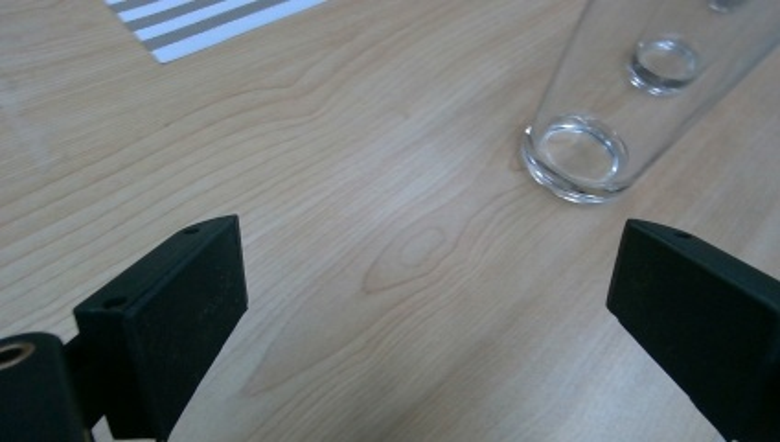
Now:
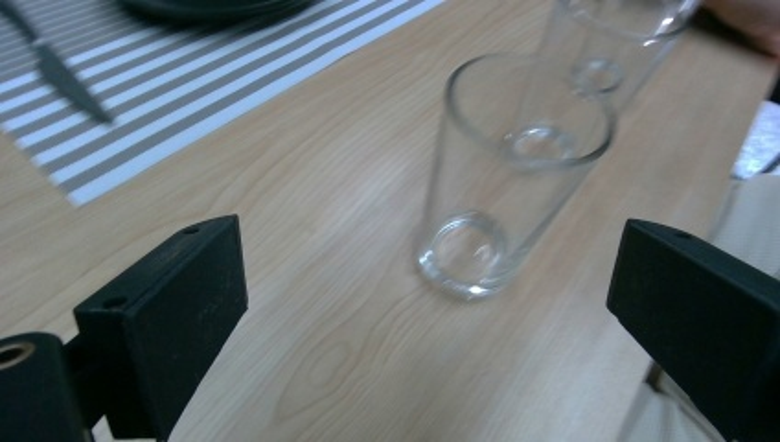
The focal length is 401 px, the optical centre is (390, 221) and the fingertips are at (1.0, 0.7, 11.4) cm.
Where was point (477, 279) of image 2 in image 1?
[588, 186]
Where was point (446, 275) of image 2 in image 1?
[553, 177]
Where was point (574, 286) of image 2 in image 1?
[701, 209]
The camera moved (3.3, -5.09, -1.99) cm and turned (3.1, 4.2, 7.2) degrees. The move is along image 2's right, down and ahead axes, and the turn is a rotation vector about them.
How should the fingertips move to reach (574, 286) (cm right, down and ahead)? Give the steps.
Same point in image 1: (701, 209)
Lens distortion: small
Corrected for the turn = (701, 209) rotated by (-3.1, -4.2, -7.2) degrees = (653, 196)
Parallax in y = 196 - 286 = -90 px
Pixels from centre = 196 - 221 = -25 px
Depth = (focal length · move down - pixels from centre · move ahead) / parallax = (401 · (-5.09) - (-25) · (-1.99)) / (-90) = (-2041.09 - 49.75) / (-90) = -2090.84 / (-90) = 23.2 cm
Right of the camera ≈ 10.8 cm
Down from the camera ≈ 3.8 cm
Offset = (right, down, depth) - fingertips = (10.8, 3.8, 23.2) - (1.0, 0.7, 11.4) = (9.8, 3.1, 11.8) cm
Is that point where the fingertips would close? no
